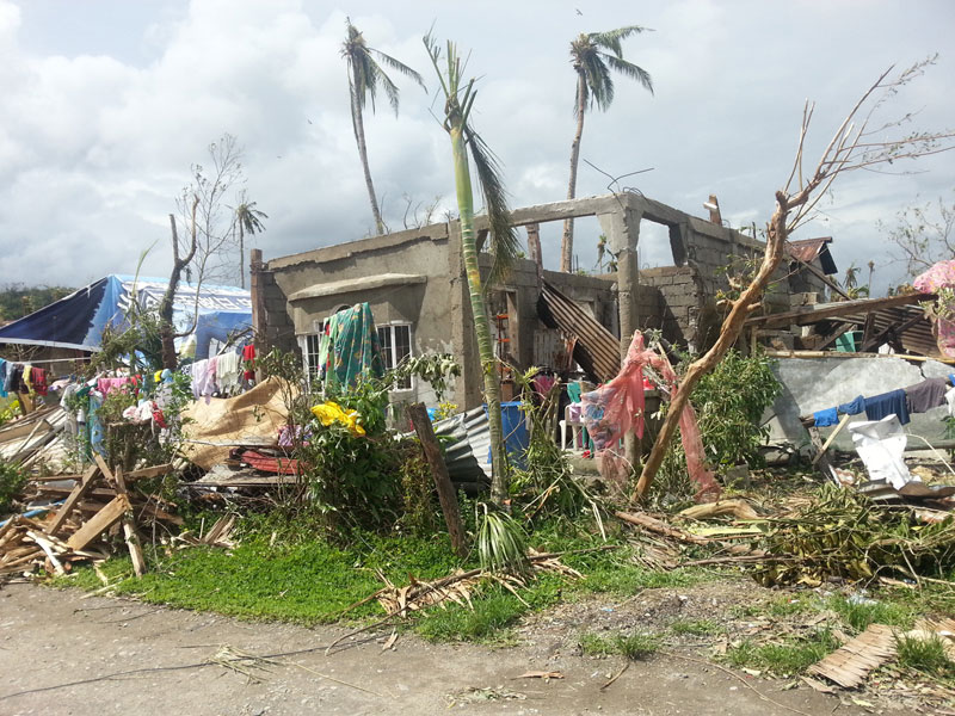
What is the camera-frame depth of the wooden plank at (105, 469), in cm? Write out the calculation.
Edge pixels: (94, 452), (114, 486)
Actual size parallel to the image plane ≈ 40.8 cm
Size in the image = √((114 - 94)² + (486 - 452)²) = 39 px
Focal length ≈ 740 px
Depth = focal length · actual size / size in the image = 740 · 40.8 / 39 = 774.2 cm
